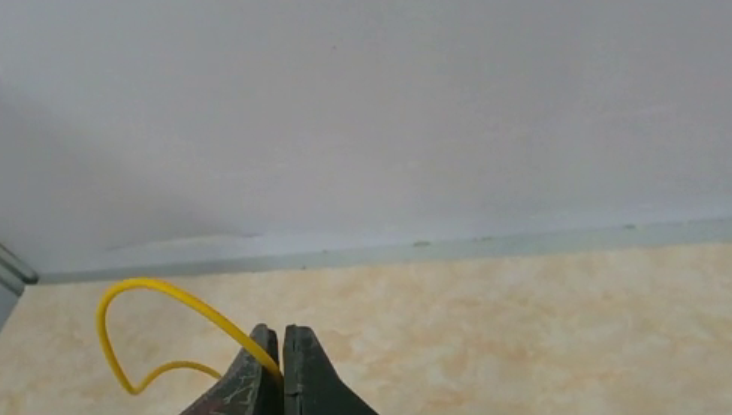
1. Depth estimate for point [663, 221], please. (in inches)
Approx. 19.0 inches.
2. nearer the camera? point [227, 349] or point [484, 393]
Point [484, 393].
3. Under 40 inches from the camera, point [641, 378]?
Yes.
